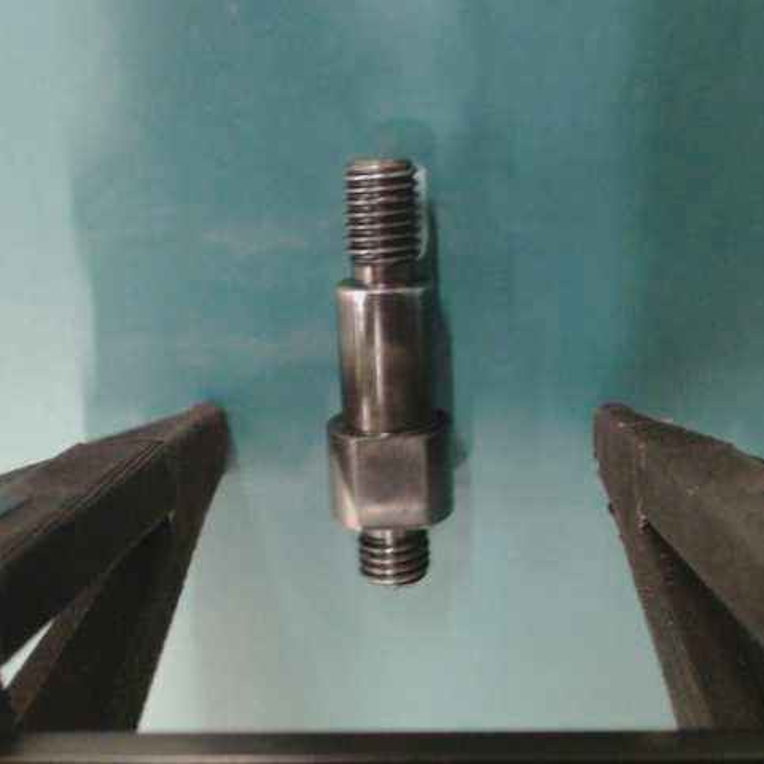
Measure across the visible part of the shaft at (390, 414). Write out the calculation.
Actual size ≈ 6.2 cm
Edges: (390, 159), (390, 584)
Apparent size = 584 - 159 = 425 px
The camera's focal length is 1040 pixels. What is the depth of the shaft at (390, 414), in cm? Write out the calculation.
Depth = focal length * actual size / apparent size = 1040 * 6.2 / 425 = 15.2 cm
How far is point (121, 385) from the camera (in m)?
0.15
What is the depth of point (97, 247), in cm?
14.7
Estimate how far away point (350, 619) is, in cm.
17.2
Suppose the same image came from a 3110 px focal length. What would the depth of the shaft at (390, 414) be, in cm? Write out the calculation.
Depth = focal length * actual size / apparent size = 3110 * 6.2 / 425 = 45.4 cm
